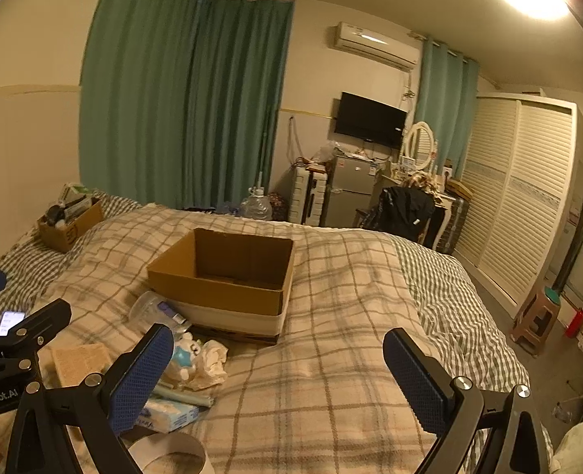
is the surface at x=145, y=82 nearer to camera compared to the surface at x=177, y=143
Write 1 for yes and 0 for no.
1
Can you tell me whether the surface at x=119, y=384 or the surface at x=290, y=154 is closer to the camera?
the surface at x=119, y=384
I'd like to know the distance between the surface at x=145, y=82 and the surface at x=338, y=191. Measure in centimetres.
around 180 cm
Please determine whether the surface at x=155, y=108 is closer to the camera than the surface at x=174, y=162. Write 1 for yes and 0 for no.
1
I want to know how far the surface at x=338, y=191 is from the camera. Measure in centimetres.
around 221 cm
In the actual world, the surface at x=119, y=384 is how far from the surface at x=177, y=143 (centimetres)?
around 252 cm
